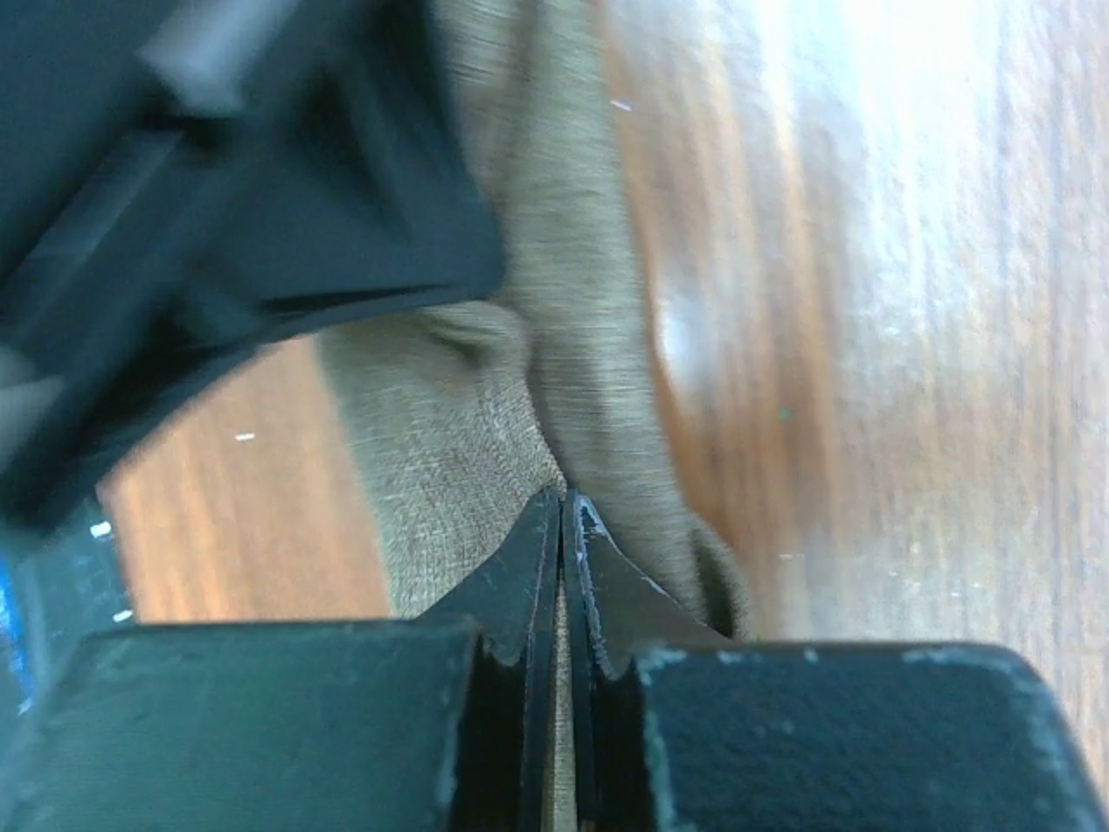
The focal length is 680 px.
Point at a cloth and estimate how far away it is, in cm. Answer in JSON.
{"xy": [475, 406], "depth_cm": 16.8}
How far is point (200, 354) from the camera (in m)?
0.088
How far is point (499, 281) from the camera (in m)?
0.164
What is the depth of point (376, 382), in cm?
17.3
